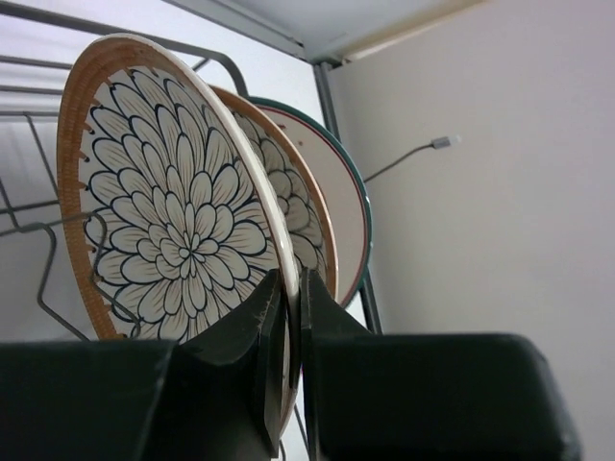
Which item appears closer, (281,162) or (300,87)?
(281,162)

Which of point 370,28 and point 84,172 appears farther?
point 370,28

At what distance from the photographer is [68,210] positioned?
25.1 cm

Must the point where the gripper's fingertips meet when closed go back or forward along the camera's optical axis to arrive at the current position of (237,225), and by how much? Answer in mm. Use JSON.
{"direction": "forward", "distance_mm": 36}

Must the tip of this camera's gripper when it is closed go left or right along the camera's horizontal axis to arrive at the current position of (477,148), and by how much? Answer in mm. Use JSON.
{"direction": "right", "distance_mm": 352}

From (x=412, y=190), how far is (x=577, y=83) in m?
0.36

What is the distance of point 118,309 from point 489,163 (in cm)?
74.3

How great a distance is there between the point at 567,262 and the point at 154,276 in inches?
30.73

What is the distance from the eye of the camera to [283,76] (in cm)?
59.3

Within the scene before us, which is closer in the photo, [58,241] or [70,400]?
[70,400]

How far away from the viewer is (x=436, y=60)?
2.576ft

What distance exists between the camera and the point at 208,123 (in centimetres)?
17.5

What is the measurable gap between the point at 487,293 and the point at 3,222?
2.726ft

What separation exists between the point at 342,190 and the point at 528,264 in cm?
65.5

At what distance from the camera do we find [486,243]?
80.0cm

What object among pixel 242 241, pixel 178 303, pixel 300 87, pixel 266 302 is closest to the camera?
pixel 266 302

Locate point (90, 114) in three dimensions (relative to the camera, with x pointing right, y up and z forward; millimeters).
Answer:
(-124, 65, 210)

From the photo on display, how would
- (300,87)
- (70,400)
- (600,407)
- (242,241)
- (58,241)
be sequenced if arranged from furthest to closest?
(600,407), (300,87), (58,241), (242,241), (70,400)

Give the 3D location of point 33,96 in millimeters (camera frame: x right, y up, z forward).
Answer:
(-202, 98, 271)

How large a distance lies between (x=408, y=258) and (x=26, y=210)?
30.27 inches

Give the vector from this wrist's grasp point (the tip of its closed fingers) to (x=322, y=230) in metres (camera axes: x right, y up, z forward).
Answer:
(0.013, 0.019, 0.068)

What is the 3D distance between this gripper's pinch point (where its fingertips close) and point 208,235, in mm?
72

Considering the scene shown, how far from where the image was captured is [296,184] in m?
0.22

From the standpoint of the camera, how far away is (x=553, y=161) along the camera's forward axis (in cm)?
71.4

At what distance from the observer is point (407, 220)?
87.6 centimetres

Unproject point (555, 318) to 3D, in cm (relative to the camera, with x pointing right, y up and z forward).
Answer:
(49.7, -17.8, 75.8)

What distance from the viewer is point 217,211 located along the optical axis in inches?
7.57
